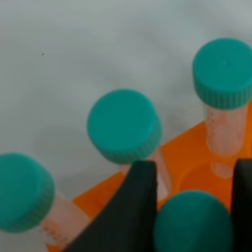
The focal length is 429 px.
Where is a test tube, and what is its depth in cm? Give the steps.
Pixel: (193, 225)
Edge pixels: (155, 222), (231, 222)
Apparent size = 231 − 155 = 76 px
True size ≈ 1.9 cm
Distance from the camera = focal length × true size / apparent size = 429 × 1.9 / 76 = 10.7 cm
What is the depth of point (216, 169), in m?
0.194
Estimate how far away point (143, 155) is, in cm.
13.8
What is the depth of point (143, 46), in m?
0.299
